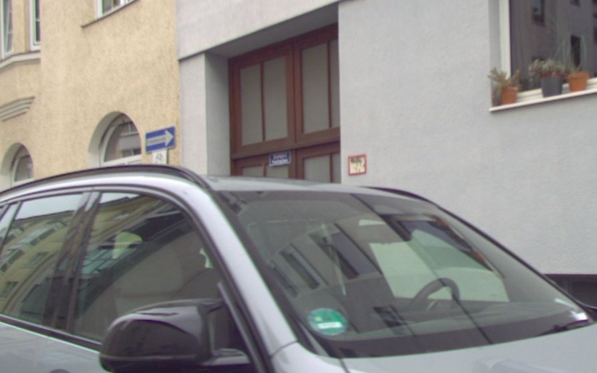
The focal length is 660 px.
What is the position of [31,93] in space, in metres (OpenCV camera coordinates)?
(-4.99, -1.64, 13.05)

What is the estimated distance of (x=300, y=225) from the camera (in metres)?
1.90

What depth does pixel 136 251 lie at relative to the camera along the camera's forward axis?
8.45 ft

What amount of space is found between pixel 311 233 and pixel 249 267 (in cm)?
97

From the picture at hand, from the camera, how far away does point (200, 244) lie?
2.46 metres

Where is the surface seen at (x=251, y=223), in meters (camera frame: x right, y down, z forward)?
(-0.13, 0.10, 1.81)

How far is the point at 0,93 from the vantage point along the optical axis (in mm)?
13731

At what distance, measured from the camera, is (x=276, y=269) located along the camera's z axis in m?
3.00

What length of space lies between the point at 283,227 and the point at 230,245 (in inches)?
34.1

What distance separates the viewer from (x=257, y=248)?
9.05 feet

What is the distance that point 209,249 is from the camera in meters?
2.57

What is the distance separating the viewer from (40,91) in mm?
12935

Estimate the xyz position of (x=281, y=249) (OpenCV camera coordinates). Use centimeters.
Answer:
(-8, 27, 287)

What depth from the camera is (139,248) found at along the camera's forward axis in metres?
2.60
